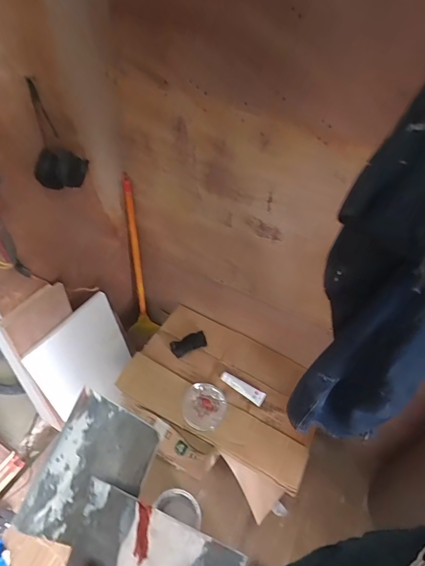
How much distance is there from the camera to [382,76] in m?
0.63

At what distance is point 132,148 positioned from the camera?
3.637 feet

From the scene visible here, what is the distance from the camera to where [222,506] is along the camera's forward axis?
1346 mm

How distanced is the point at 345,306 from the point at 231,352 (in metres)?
0.97

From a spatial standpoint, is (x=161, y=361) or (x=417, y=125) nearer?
(x=417, y=125)

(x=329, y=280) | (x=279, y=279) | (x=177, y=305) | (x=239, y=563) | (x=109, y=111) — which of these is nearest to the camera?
(x=239, y=563)

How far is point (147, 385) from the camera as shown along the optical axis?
4.079ft

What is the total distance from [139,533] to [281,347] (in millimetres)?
1173

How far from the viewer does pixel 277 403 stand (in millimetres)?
1267

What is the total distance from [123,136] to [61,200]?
273mm

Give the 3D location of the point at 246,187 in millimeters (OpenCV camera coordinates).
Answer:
(98, -275, 1023)

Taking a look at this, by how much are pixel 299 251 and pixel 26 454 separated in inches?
51.83

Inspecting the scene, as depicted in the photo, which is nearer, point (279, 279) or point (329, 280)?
point (329, 280)

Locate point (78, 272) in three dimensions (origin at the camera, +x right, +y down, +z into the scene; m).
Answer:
(-0.443, -0.035, 1.182)

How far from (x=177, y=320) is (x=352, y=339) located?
3.286 feet

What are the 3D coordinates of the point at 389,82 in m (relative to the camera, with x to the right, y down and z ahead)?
(0.323, -0.366, 0.650)

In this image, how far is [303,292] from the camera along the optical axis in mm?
1206

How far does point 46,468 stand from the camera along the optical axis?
33.9 centimetres

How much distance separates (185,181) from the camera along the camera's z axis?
3.638 feet

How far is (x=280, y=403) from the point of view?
50.02 inches

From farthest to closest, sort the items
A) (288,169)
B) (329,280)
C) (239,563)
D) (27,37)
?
(288,169)
(27,37)
(329,280)
(239,563)

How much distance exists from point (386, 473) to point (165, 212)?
1376mm

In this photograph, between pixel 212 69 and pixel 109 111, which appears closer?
pixel 212 69
